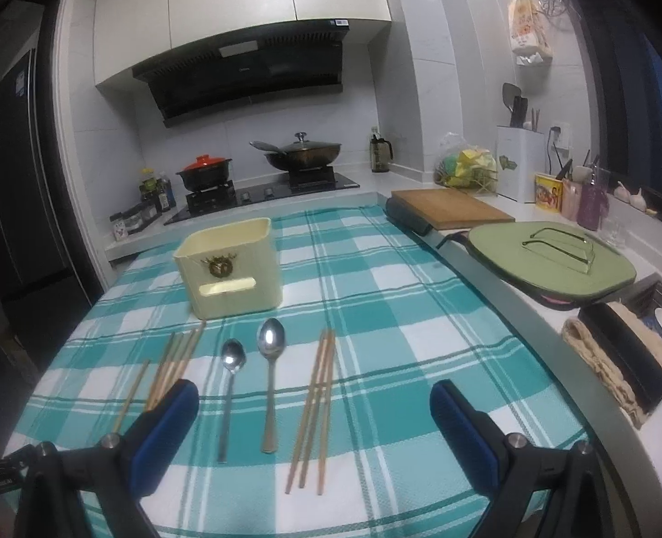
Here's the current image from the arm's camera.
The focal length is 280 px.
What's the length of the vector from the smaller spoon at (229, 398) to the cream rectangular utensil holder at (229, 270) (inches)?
7.7 inches
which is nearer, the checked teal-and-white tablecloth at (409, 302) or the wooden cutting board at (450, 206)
The checked teal-and-white tablecloth
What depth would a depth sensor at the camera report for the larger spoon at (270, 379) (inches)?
12.5 inches
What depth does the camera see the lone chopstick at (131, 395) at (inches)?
11.4 inches
